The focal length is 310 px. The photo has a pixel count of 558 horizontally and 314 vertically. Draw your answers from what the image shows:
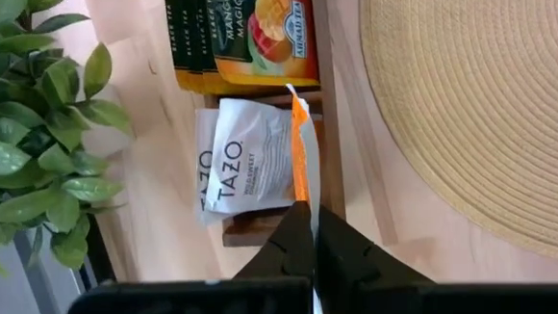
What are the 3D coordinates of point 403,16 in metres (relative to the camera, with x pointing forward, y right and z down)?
(0.212, 0.085, -0.096)

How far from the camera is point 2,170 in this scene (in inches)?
4.97

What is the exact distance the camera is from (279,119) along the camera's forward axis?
188 millimetres

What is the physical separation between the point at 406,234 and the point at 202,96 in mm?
187

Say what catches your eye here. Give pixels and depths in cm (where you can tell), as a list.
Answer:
- white packet (246, 168): 18.0 cm
- orange-edged tea packet (300, 150)

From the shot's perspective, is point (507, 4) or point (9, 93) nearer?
point (9, 93)

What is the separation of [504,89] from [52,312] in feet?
1.318

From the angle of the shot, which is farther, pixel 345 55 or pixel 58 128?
pixel 345 55

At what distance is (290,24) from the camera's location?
0.179 m

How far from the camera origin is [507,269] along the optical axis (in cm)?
22.0

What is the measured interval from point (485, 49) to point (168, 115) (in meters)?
0.233

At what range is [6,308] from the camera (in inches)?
10.89

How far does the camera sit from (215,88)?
173 mm

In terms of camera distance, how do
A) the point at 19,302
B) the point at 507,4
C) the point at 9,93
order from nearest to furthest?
1. the point at 9,93
2. the point at 507,4
3. the point at 19,302

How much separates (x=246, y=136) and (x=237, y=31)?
0.055 meters

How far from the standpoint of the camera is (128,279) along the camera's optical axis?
274 millimetres

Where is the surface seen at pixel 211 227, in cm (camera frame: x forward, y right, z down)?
(25.5, -5.5, 5.8)

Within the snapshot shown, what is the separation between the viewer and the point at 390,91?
21.8 centimetres
